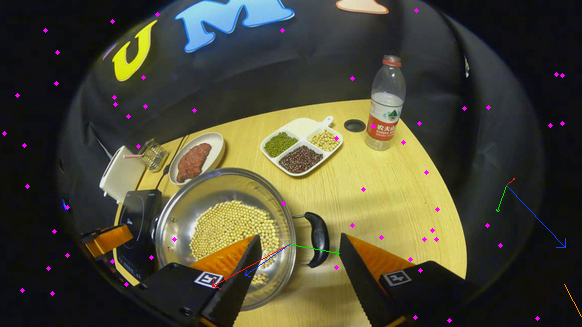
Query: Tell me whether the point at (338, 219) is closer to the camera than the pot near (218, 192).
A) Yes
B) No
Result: A
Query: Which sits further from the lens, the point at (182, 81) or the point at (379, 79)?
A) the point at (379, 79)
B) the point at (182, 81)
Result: B
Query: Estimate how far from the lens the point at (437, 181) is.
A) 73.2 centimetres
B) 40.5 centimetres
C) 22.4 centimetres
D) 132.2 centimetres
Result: C
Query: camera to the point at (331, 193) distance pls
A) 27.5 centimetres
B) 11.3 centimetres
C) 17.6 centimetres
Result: A
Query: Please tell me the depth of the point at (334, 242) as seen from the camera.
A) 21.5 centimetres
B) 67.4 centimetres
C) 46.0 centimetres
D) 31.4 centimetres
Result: A
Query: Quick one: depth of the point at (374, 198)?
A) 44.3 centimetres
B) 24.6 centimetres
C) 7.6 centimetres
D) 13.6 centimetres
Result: B
